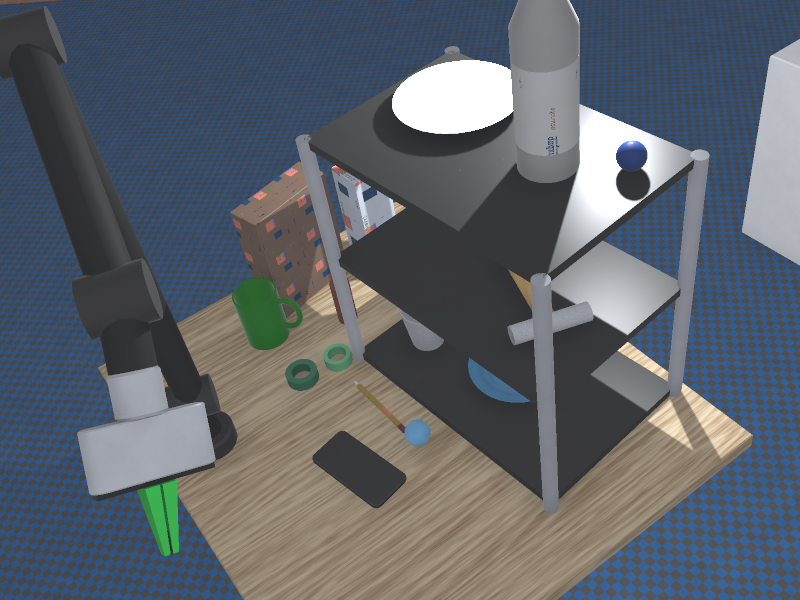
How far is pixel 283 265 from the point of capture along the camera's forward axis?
1554 mm

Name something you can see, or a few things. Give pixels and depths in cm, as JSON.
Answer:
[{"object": "phone", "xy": [359, 469], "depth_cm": 135.3}]

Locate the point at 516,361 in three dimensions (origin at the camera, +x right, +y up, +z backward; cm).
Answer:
(15.1, -8.0, -116.9)

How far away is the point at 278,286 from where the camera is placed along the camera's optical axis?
1.566 meters

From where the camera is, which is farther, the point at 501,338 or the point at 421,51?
the point at 421,51

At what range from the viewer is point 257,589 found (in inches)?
49.01

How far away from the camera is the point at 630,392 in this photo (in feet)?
4.513

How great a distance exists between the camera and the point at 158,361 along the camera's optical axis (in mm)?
1278

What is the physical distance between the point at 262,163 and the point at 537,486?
257.7 centimetres

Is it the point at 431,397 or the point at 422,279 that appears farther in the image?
the point at 431,397

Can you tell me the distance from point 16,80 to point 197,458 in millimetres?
433

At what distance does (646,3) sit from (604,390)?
3.175 metres

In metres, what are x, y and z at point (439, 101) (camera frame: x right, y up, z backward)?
(0.054, 0.270, -1.229)

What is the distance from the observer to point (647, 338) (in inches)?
105.51

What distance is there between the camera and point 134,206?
3.527 m

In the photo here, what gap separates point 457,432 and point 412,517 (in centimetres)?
15.8

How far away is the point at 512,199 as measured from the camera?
1.065m

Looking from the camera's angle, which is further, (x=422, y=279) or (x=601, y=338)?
(x=422, y=279)
